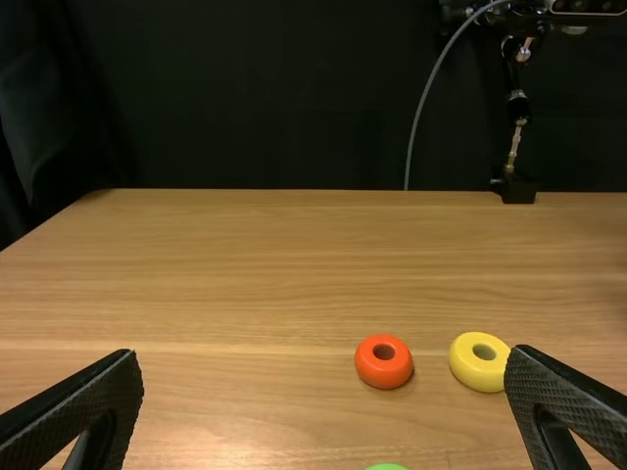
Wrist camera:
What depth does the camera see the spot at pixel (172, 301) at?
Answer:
376 mm.
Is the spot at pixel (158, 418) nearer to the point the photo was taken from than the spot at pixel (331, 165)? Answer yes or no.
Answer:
Yes.
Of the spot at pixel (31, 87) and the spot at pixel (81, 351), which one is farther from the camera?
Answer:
The spot at pixel (31, 87).
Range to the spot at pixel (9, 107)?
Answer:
499 mm.
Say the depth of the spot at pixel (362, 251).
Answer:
456 mm.
